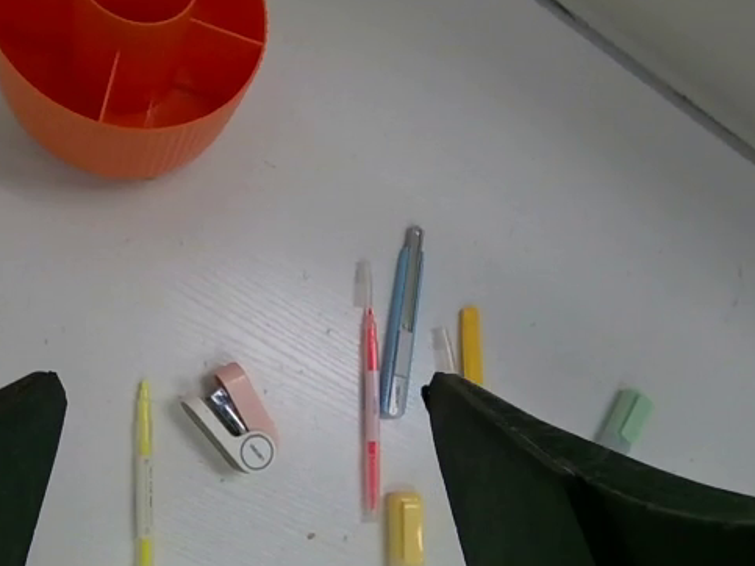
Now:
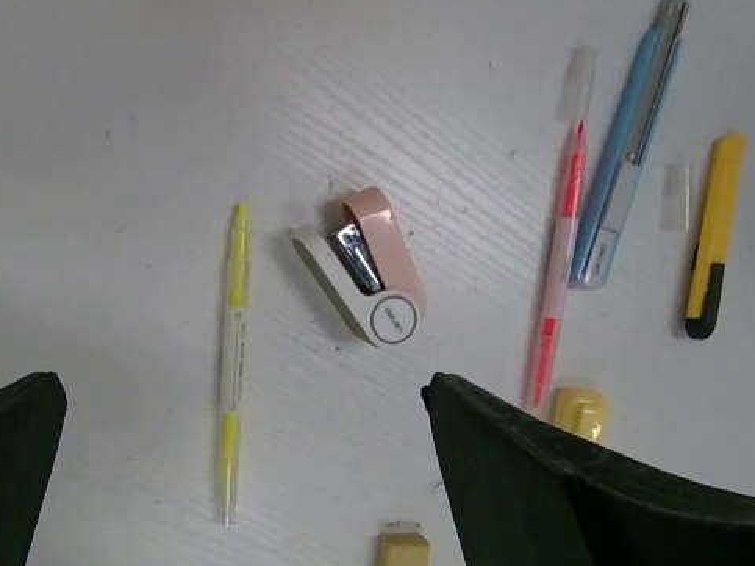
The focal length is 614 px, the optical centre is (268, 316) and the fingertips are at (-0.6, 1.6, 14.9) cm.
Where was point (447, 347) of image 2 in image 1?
[302, 470]
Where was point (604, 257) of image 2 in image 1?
[400, 394]
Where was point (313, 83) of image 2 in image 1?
[186, 296]
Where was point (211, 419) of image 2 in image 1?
[130, 544]
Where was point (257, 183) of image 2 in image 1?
[153, 366]
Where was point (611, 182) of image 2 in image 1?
[396, 344]
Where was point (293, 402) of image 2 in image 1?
[192, 525]
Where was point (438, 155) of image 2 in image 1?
[277, 336]
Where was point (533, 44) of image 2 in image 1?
[331, 261]
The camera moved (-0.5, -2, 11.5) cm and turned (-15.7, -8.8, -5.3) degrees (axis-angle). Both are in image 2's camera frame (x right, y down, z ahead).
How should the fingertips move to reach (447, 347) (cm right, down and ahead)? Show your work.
Match in image 1: (302, 470)
Lens distortion: small
Without the rotation = (302, 470) rotated by (15.7, 8.8, 5.3) degrees = (389, 307)
Disparity in x = 389 - 447 = -58 px
Pixels from centre = 389 - 268 = 121 px
Depth = (focal length * move right - pixels from centre * move ahead) / disparity = (614 * (-0.5) - 121 * 11.5) / (-58) = (-307 - 1391.5) / (-58) = -1698.5 / (-58) = 29.3 cm
Right of the camera = (x - centre x) * depth / focal length = (447 - 268) * 29.3 / 614 = 8.5 cm
Down from the camera = (y - centre y) * depth / focal length = (347 - 316) * 29.3 / 614 = 1.5 cm
Offset = (right, down, depth) - fingertips = (8.5, 1.5, 29.3) - (-0.6, 1.6, 14.9) = (9.1, -0.1, 14.4) cm
Is that point where the fingertips would close? no
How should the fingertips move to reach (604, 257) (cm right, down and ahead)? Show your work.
Match in image 1: (400, 394)
Lens distortion: small
Without the rotation = (400, 394) rotated by (15.7, 8.8, 5.3) degrees = (503, 241)
Disparity in x = 503 - 604 = -101 px
Pixels from centre = 503 - 268 = 235 px
Depth = (focal length * move right - pixels from centre * move ahead) / disparity = (614 * (-0.5) - 235 * 11.5) / (-101) = (-307 - 2702.5) / (-101) = -3009.5 / (-101) = 29.8 cm
Right of the camera ~ 16.5 cm
Down from the camera ~ -2.9 cm
Offset = (right, down, depth) - fingertips = (16.5, -2.9, 29.8) - (-0.6, 1.6, 14.9) = (17.1, -4.5, 14.9) cm
Is that point where the fingertips would close? no
